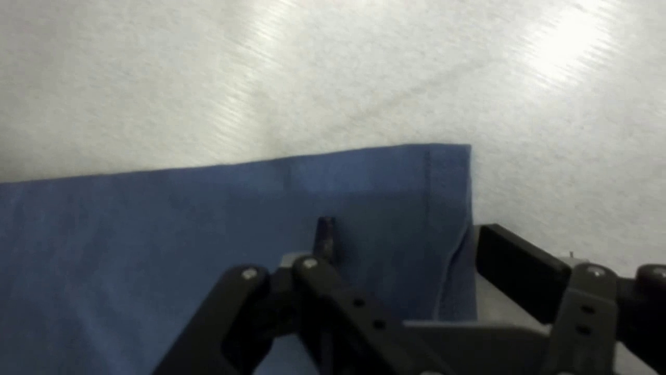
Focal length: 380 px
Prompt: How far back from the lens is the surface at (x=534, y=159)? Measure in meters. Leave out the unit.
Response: 0.156

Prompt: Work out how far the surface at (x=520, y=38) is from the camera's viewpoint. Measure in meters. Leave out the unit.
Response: 0.150

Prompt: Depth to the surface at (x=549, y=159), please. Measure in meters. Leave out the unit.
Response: 0.155

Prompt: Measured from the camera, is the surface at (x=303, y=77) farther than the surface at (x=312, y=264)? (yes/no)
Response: yes

